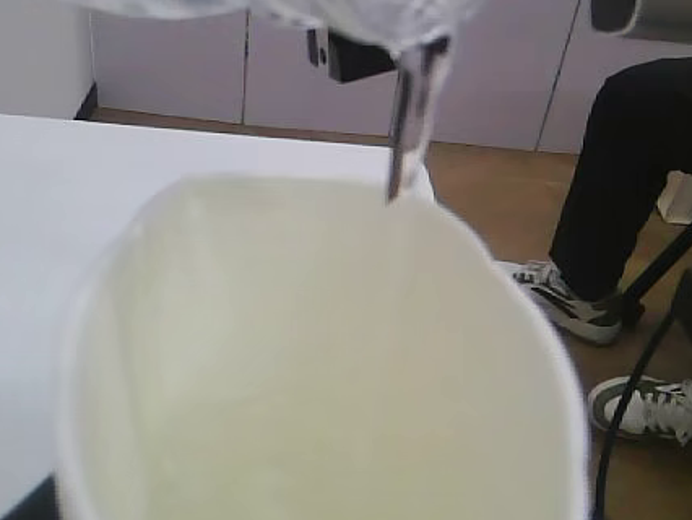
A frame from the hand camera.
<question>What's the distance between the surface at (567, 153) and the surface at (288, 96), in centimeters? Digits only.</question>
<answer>74.7</answer>
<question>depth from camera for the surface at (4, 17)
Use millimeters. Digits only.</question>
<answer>1224</answer>
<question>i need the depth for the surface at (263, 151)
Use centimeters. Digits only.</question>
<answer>49.3</answer>
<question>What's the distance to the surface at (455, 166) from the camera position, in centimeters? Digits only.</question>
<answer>200.0</answer>
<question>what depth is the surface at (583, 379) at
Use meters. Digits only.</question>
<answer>1.425</answer>
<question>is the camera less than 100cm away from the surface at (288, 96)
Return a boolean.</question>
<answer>False</answer>
